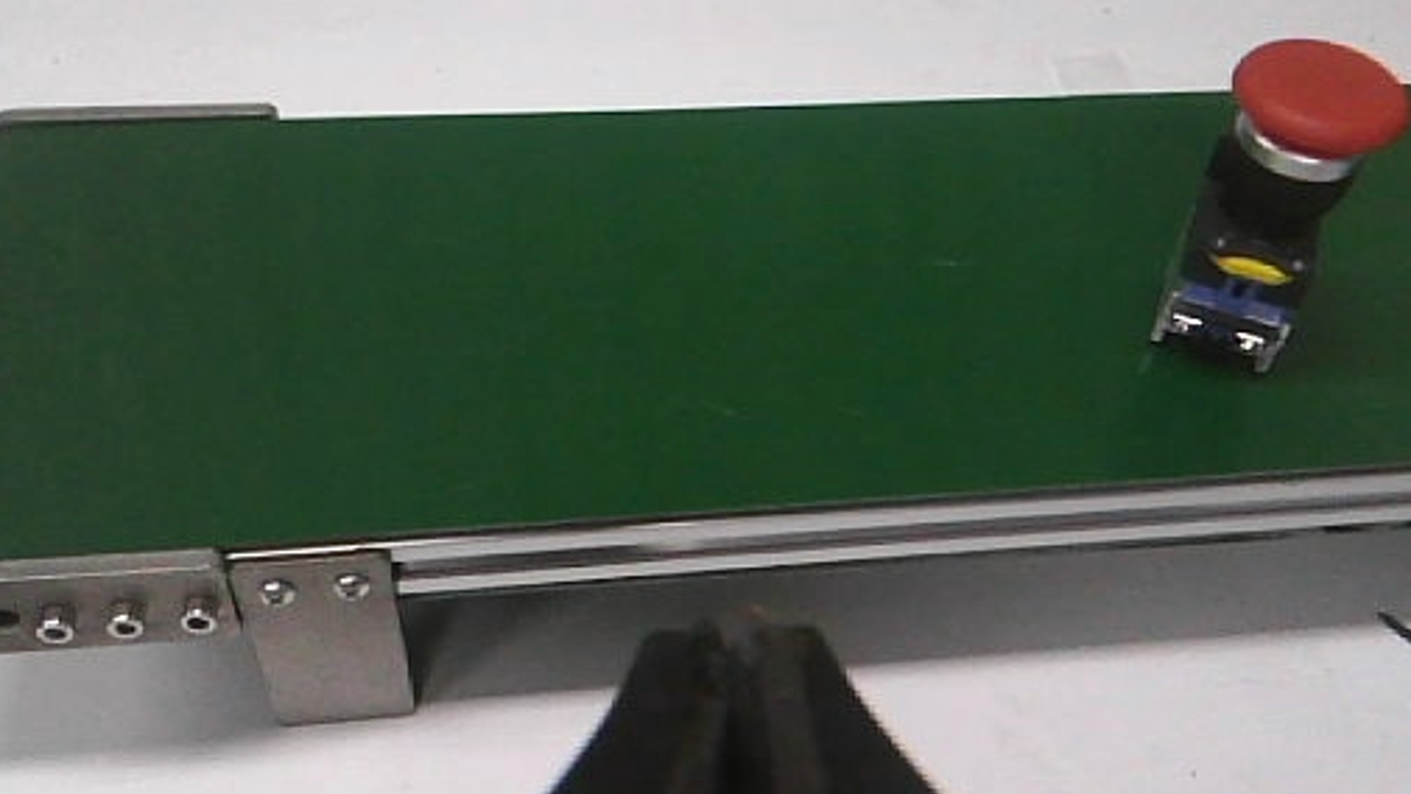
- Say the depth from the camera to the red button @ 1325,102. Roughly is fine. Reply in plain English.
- 31 cm, roughly.
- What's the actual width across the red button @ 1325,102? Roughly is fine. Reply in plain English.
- Approximately 4 cm.
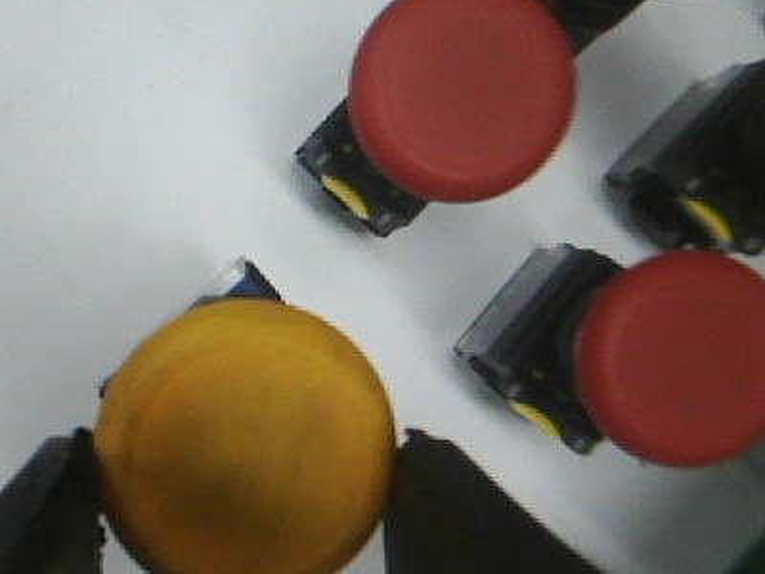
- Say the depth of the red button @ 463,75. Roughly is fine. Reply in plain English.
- 16 cm, roughly.
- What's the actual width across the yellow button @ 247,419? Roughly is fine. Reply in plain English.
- Approximately 4 cm.
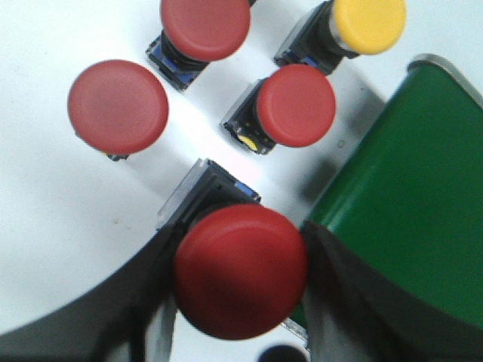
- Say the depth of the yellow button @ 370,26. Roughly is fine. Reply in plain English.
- 18 cm, roughly.
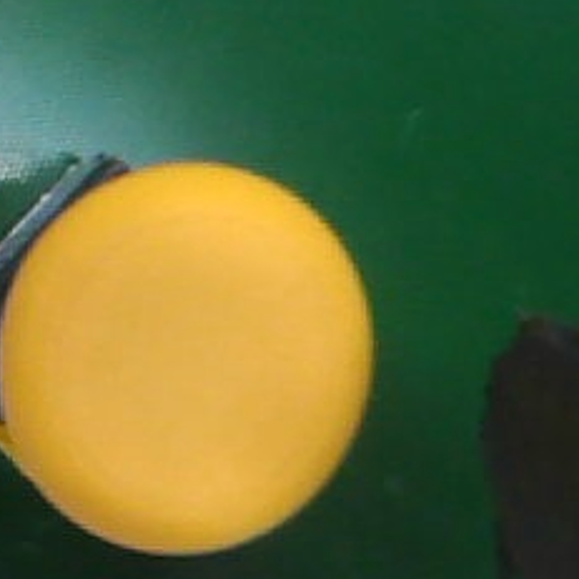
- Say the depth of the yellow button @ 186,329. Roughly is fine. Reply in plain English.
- 13 cm, roughly.
